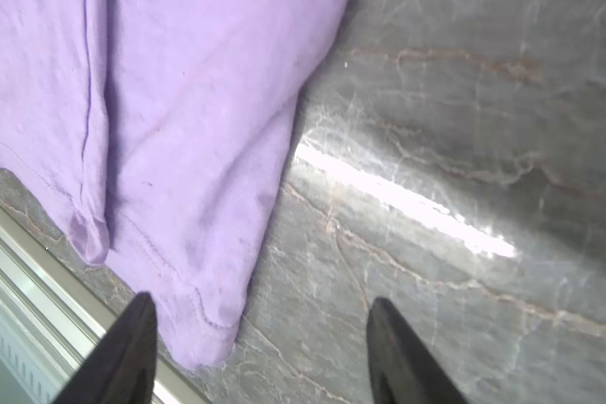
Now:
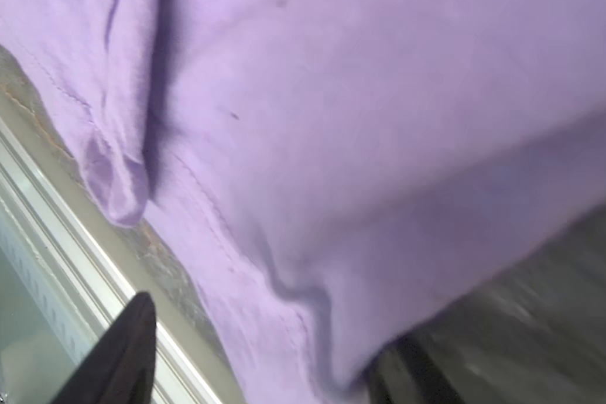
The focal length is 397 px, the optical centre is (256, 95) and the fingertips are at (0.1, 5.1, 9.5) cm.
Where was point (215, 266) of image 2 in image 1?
[150, 277]
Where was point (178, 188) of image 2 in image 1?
[127, 235]
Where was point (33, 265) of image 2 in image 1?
[21, 345]
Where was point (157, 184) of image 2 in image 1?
[114, 236]
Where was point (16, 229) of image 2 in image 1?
[7, 318]
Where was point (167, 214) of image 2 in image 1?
[121, 254]
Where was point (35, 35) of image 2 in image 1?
[37, 158]
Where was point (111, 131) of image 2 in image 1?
[86, 206]
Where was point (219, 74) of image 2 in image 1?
[140, 163]
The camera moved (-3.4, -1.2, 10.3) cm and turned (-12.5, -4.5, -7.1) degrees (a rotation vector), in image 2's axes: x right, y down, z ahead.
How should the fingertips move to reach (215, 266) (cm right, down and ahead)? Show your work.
In image 1: (150, 277)
Lens distortion: small, but non-square pixels can throw off triangulation
Depth ≈ 11.2 cm
Right of the camera ≈ -1.2 cm
Down from the camera ≈ 4.5 cm
Offset = (right, down, depth) − fingertips = (-1.2, 4.5, 11.2) − (0.1, 5.1, 9.5) = (-1.3, -0.6, 1.7) cm
Would closing now pinch that exact spot? no
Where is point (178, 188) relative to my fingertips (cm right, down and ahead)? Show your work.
In image 1: (127, 235)
Lens distortion: small, but non-square pixels can throw off triangulation
Depth ≈ 11.4 cm
Right of the camera ≈ -2.2 cm
Down from the camera ≈ 2.5 cm
Offset = (right, down, depth) − fingertips = (-2.2, 2.5, 11.4) − (0.1, 5.1, 9.5) = (-2.3, -2.6, 1.9) cm
Would closing now pinch that exact spot? no
